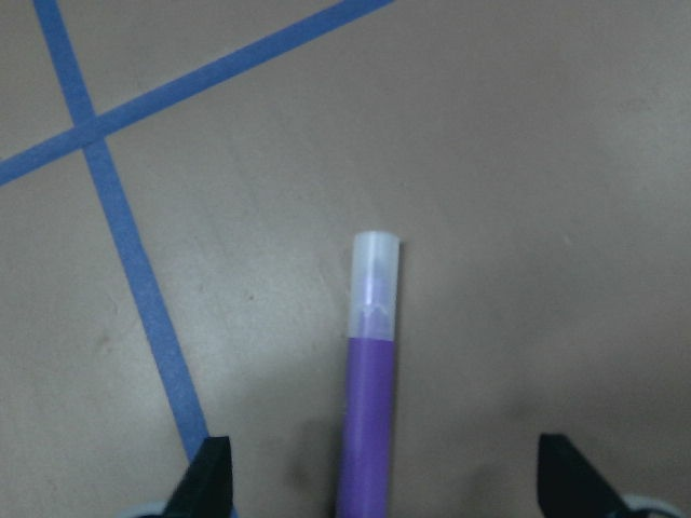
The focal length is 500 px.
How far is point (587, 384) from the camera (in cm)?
16.1
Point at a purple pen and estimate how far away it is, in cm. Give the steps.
Pixel: (363, 485)
Edge pixels: (347, 373), (394, 376)
Size in the image = √((394 − 347)² + (376 − 373)²) = 47 px
True size ≈ 1.5 cm
Distance = focal length × true size / size in the image = 500 × 1.5 / 47 = 16.0 cm
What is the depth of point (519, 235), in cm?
17.3
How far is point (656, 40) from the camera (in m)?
0.18
